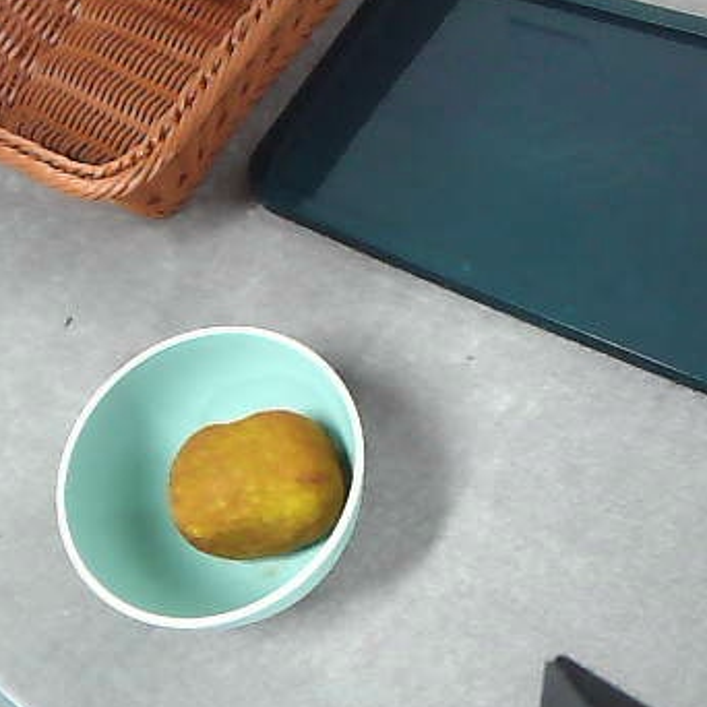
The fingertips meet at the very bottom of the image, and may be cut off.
Are you pointing at the bowl at [120, 480] closely enough that the miss is under 40 mm? Format: JSON
Answer:
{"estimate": false}
If the end effector travels 100 mm straight along where it's pointed, does it stop short of the bowl at [120, 480]? Format: JSON
Answer:
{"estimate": true}
Are my fingertips within 150 mm of the plate at [575, 170]? Format: JSON
Answer:
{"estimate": false}
How far away from the viewer does the golden oval fruit at [259, 484] sit? In mm, please. Format: JSON
Answer:
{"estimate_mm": 346}
How much lateral travel brings the tool tip in line with the golden oval fruit at [259, 484]? In mm, please. Format: JSON Use signs: + is left.
Answer:
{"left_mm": 2}
